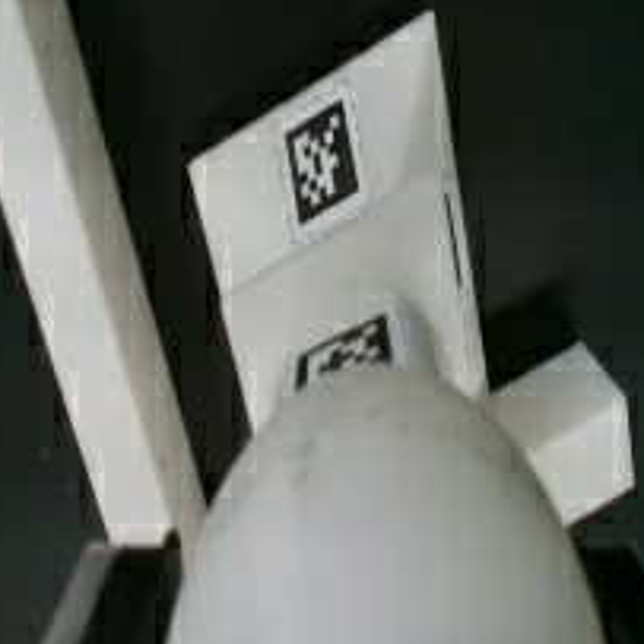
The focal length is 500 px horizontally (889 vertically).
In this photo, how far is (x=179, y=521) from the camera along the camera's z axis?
0.582 ft

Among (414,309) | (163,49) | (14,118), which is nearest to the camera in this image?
(414,309)

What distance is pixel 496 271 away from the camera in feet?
0.613

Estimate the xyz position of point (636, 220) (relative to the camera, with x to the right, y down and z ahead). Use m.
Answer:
(0.117, -0.021, 0.184)

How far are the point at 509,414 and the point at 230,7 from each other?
127 mm

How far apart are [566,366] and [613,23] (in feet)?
0.230

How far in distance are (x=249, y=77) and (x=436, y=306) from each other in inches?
3.36

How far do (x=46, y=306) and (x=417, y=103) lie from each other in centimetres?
12.0

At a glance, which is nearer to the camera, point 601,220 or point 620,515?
point 601,220

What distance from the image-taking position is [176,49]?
0.557 feet

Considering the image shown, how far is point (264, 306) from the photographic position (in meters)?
0.121

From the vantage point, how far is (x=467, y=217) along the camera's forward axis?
18.3cm

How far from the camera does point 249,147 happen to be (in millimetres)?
167

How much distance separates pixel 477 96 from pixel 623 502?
0.384 feet

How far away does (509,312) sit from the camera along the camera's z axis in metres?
0.190

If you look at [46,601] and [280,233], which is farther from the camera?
[46,601]

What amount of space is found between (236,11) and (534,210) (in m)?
0.114

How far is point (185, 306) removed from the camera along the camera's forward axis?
0.612 feet

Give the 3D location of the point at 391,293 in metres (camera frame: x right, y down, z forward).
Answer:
(0.016, -0.004, 0.117)

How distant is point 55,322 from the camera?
6.11 inches

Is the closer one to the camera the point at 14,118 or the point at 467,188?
the point at 14,118

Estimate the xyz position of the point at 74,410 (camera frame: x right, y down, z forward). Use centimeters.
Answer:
(-7.8, 1.6, 16.1)

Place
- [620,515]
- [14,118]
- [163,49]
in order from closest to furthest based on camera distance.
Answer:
1. [14,118]
2. [163,49]
3. [620,515]
